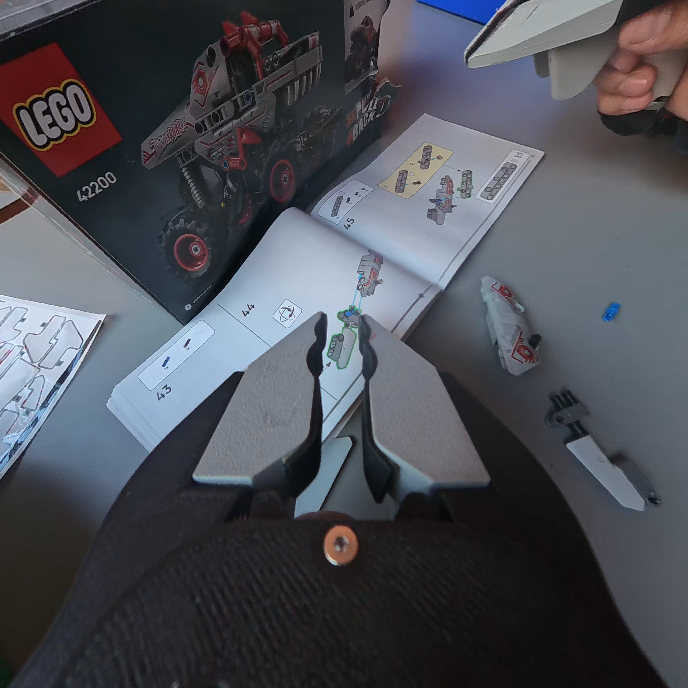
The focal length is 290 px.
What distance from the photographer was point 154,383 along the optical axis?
18.4 cm

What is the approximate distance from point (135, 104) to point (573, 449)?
26.4 centimetres

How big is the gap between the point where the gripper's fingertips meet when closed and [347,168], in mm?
195

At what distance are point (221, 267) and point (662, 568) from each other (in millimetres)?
294

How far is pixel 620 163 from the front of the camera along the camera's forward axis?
0.857 feet

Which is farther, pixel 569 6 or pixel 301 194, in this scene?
pixel 301 194

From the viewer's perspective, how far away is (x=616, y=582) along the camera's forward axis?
13.6 cm

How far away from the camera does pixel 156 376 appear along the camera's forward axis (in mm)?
187

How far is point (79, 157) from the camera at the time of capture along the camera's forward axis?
11.2 cm

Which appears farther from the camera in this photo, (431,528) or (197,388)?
(197,388)

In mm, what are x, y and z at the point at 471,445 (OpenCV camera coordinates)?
(32, 25, 71)

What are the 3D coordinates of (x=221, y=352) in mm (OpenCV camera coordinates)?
(-81, 5, 190)

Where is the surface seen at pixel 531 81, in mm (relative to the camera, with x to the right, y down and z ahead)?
(211, -296, 325)

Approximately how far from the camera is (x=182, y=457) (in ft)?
0.223

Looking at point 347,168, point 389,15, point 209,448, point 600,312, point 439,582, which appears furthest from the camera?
point 389,15

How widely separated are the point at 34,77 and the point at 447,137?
0.304 metres

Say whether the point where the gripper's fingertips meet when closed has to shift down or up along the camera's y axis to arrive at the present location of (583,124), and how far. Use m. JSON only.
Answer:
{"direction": "up", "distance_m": 0.204}

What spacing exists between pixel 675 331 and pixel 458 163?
210 mm

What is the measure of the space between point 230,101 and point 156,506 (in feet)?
0.602

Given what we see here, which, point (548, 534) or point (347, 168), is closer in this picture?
point (548, 534)

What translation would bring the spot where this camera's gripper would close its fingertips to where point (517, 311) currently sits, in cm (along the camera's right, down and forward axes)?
(11.3, -0.6, 3.5)

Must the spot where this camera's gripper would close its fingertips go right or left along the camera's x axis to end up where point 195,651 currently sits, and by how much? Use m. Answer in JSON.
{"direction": "left", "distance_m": 0.020}

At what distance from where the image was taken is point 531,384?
0.587 feet

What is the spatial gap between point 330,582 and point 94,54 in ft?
0.570

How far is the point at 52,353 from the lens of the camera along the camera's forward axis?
7.77 inches

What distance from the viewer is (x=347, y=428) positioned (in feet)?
0.563

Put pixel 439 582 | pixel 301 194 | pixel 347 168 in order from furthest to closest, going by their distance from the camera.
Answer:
pixel 347 168, pixel 301 194, pixel 439 582
